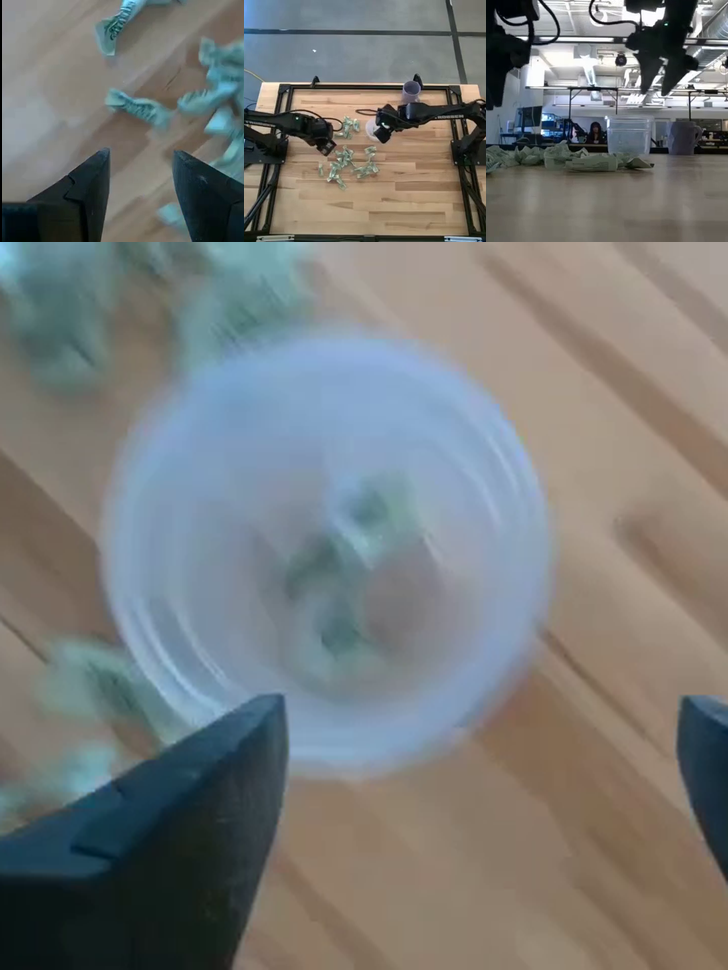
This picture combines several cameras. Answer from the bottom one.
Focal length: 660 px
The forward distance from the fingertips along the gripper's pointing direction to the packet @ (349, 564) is 13.3 cm.
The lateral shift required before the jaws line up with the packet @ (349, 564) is 4.0 cm left.
